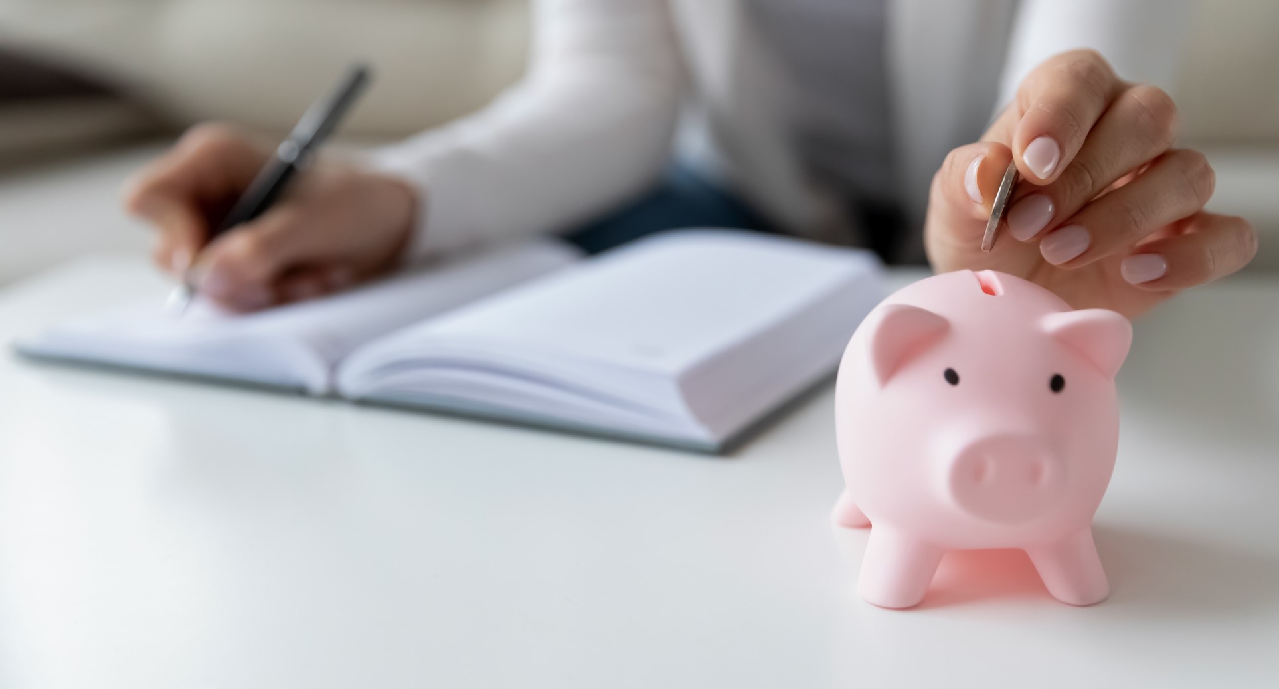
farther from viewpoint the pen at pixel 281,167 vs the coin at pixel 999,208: the pen
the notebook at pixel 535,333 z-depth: 51.1 cm
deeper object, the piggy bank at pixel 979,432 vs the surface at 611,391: the surface at 611,391
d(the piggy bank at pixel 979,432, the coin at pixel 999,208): 5.8 cm
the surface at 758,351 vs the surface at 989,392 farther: the surface at 758,351
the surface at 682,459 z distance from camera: 47.0 cm
